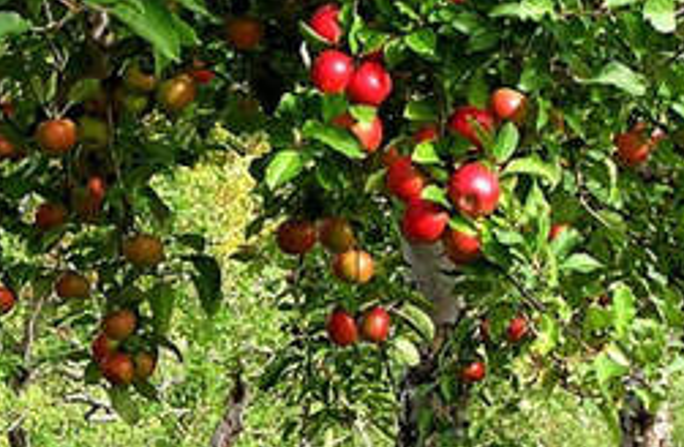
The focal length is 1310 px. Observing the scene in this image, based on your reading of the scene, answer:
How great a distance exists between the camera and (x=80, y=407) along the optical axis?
71.4ft

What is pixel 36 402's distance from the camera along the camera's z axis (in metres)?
15.6

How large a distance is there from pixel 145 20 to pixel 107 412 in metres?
20.2

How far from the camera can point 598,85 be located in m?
3.43

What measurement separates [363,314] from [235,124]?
0.94 metres

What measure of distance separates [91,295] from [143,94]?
952mm

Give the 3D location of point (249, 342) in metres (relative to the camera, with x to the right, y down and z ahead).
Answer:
(-1.34, 1.71, 18.80)

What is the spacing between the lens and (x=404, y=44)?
11.0 ft

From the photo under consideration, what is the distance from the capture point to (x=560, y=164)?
338 cm

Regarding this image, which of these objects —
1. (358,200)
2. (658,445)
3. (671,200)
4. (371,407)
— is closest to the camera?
(358,200)

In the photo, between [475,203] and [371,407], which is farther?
[371,407]

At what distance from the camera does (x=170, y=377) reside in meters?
24.8

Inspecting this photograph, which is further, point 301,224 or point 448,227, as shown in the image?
point 301,224

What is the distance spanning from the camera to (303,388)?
666cm

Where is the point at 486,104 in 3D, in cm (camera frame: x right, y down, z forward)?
(36, -30, 341)

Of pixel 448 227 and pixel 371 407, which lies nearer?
pixel 448 227

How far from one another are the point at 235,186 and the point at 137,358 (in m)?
18.2

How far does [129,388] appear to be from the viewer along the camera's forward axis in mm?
4131

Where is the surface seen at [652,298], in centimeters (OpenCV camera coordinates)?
(91, 22, 397)

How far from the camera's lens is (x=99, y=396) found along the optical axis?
73.3ft

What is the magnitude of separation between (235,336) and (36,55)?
14.9 m

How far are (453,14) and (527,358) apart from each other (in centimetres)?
184

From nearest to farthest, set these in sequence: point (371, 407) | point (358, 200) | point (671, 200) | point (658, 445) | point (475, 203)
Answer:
point (475, 203), point (358, 200), point (671, 200), point (371, 407), point (658, 445)
